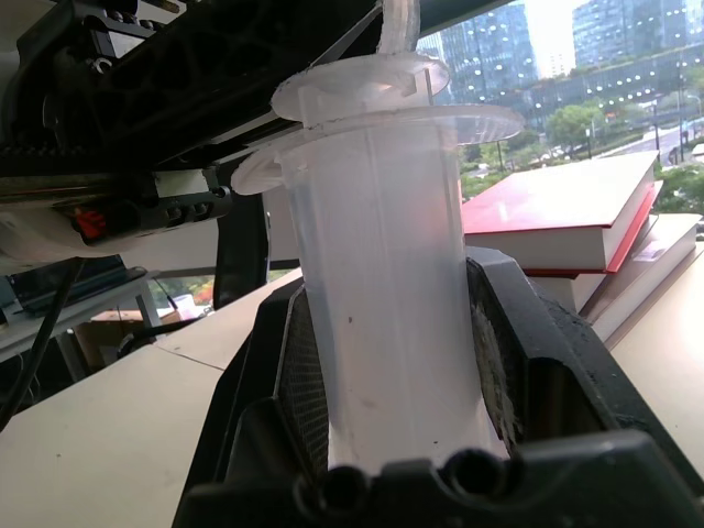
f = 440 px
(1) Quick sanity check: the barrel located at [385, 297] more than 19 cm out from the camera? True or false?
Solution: False.
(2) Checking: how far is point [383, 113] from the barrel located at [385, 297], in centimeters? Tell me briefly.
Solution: My estimate is 3.2 cm.
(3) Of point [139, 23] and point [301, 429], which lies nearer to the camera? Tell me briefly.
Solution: That would be point [301, 429].
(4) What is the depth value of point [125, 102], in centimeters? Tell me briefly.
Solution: It's 9.1 cm away.
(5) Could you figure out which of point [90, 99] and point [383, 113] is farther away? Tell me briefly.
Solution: Point [90, 99] is the more distant one.
